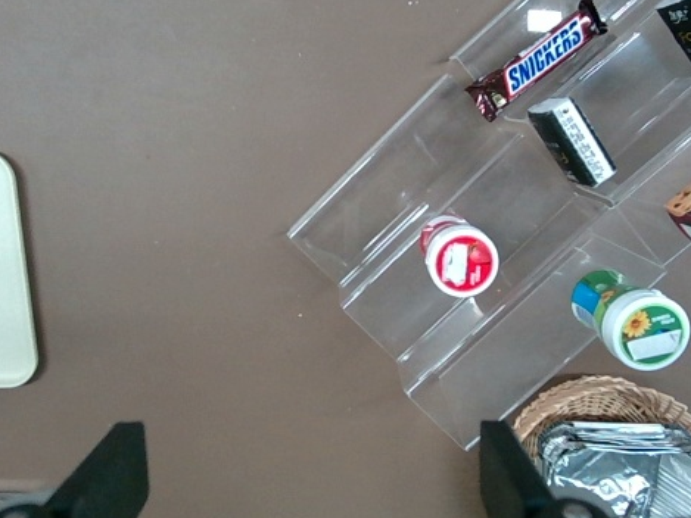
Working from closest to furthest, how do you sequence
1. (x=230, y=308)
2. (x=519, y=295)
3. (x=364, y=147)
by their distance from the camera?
1. (x=519, y=295)
2. (x=364, y=147)
3. (x=230, y=308)

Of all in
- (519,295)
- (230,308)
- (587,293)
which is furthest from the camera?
(230,308)

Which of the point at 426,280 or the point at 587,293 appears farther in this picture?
the point at 426,280

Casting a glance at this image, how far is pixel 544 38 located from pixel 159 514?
0.638 m

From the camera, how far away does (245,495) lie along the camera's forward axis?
68.2 centimetres

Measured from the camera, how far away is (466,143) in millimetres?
588

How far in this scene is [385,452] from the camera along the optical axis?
66.9cm

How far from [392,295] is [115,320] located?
0.300 m

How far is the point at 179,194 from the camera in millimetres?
607

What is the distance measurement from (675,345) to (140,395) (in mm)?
529

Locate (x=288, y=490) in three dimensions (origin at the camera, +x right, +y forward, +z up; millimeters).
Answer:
(-65, 681, -262)

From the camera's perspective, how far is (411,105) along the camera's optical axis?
1.902ft

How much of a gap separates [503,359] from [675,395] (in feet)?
0.802

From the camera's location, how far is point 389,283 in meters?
0.597

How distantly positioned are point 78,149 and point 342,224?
281 millimetres

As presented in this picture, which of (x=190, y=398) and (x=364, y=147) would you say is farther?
(x=190, y=398)

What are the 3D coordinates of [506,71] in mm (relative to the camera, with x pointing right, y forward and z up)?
(137, 488, 160)

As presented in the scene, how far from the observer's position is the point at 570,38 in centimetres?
47.5

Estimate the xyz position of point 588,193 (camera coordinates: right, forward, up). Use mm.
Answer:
(216, 515, 58)

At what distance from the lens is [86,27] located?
572 mm

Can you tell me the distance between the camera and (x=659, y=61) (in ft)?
1.852

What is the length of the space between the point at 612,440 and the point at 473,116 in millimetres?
356

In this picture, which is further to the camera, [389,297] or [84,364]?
[84,364]
